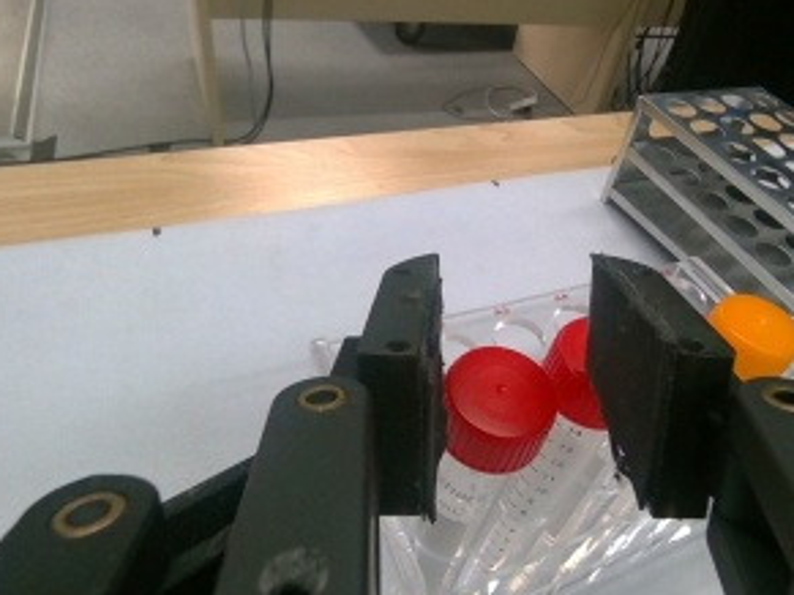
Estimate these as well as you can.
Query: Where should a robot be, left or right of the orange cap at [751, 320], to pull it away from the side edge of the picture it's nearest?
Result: Left
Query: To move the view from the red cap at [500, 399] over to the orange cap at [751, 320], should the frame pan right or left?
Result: Right
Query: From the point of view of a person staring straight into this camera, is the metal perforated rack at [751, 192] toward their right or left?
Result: Left
